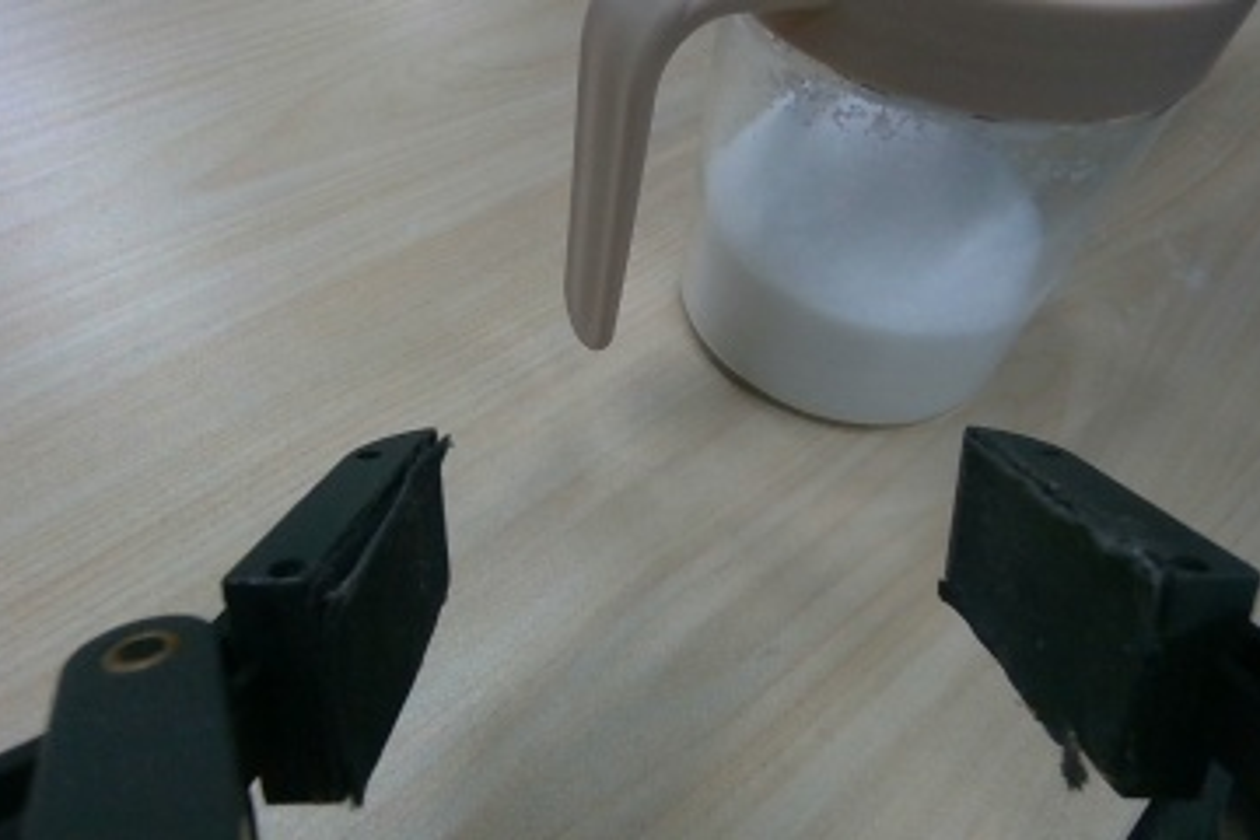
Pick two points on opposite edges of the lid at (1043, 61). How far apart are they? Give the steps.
Physical size ≈ 5.5 cm
Edges: (820, 61), (1212, 61)
Size in the image = 1212 - 820 = 392 px
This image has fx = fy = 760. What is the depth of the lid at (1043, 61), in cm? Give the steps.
Distance = focal length * physical size / size in the image = 760 * 5.5 / 392 = 10.7 cm
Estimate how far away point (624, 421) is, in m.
0.165
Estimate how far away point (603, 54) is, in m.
0.107
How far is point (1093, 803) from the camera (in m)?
0.125
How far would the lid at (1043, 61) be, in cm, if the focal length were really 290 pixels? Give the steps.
Distance = focal length * physical size / size in the image = 290 * 5.5 / 392 = 4.1 cm
